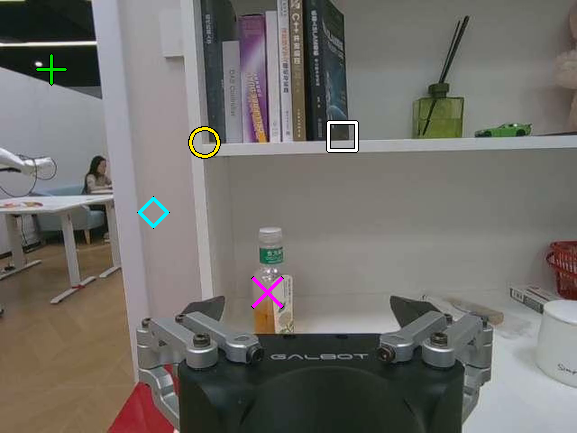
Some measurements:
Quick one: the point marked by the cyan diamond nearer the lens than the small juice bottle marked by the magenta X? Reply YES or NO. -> NO
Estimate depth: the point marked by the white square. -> 0.636 m
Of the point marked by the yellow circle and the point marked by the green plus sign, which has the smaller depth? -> The point marked by the yellow circle
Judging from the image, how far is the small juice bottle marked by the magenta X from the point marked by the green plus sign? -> 5.532 m
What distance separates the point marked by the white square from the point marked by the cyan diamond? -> 0.451 m
